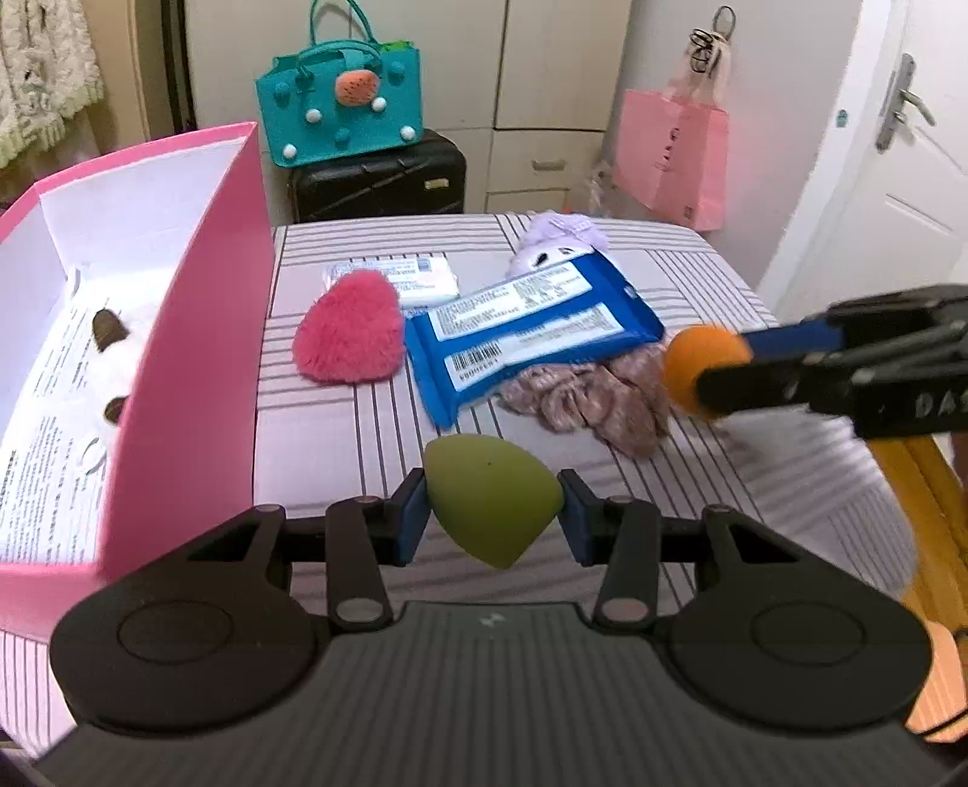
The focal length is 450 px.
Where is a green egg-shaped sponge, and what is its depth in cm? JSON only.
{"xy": [495, 498], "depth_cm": 12.8}
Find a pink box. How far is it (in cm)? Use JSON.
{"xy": [176, 206], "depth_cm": 24.5}
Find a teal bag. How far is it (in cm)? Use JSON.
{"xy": [348, 97], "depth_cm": 63.1}
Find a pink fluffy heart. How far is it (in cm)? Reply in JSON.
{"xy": [351, 334], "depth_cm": 21.7}
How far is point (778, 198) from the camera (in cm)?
64.1
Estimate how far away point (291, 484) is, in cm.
18.9
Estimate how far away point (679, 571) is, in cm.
17.8
